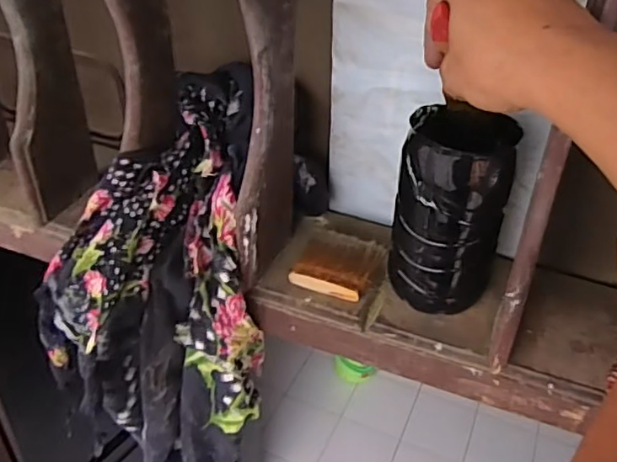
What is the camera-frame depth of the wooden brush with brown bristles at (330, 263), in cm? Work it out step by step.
Edges: (300, 255), (378, 277)
Physical span across the view ≈ 6.9 cm
Span in the image = √((378 − 300)² + (277 − 255)²) = 81 px
Focal length ≈ 570 px
Distance = focal length × physical span ÷ span in the image = 570 × 6.9 ÷ 81 = 48.6 cm
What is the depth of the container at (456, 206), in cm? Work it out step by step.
Edges: (473, 107), (422, 313)
Physical span across the view ≈ 16.4 cm
Span in the image = √((473 − 422)² + (313 − 107)²) = 212 px
Distance = focal length × physical span ÷ span in the image = 570 × 16.4 ÷ 212 = 44.1 cm
